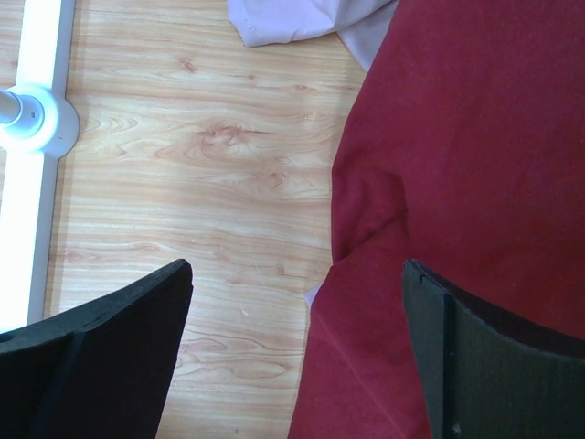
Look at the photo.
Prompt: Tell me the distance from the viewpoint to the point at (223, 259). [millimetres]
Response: 332 millimetres

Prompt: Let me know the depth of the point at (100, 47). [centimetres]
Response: 35.2 centimetres

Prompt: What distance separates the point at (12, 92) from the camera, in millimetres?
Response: 317 millimetres

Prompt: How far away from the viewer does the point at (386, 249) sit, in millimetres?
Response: 294 millimetres

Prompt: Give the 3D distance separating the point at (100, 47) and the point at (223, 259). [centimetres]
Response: 21.7 centimetres

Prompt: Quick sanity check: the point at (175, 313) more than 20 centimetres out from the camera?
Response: No

